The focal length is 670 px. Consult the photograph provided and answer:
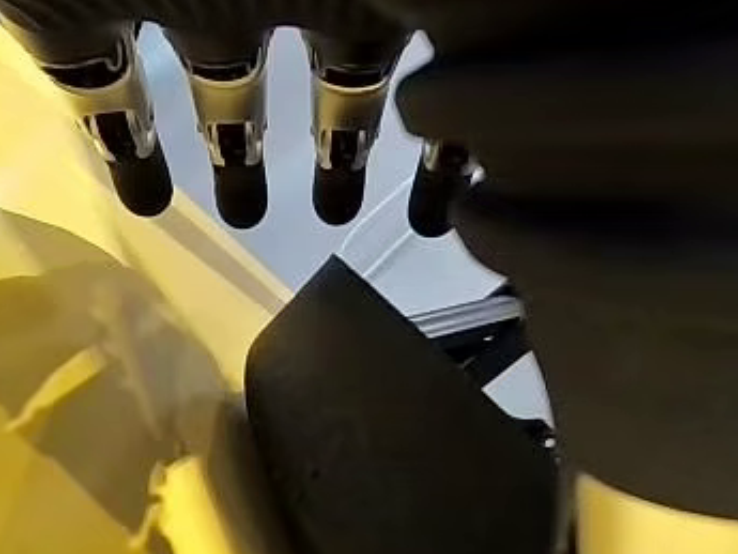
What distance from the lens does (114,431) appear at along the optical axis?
0.111 m

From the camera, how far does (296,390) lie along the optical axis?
0.447 ft

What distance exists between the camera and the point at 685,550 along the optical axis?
0.062 m

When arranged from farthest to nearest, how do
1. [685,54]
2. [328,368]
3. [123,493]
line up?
[328,368] > [123,493] > [685,54]

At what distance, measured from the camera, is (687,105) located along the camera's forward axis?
0.167 ft

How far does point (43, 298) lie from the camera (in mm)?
123

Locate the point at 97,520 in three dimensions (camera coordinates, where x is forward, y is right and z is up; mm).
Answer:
(92, -40, -36)

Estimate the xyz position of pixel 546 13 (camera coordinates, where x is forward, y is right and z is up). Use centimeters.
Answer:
(5.6, 1.3, 1.9)

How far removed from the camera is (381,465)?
12.0 cm

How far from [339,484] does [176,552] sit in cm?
3.4

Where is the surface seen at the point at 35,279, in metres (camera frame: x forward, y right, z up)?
(0.126, -0.066, 0.000)

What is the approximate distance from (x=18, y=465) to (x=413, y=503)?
65 millimetres

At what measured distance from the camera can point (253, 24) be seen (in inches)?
3.63

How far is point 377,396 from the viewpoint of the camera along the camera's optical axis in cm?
12.7

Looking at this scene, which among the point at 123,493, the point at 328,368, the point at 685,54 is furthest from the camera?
the point at 328,368

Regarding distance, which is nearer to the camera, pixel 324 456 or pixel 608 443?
pixel 608 443

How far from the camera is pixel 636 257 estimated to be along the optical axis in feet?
0.180

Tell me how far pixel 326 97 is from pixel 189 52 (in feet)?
0.140

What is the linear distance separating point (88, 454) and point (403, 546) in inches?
2.18

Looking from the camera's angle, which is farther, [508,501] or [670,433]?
[508,501]

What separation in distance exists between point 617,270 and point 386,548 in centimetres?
7.5

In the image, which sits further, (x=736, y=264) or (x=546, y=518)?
(x=546, y=518)
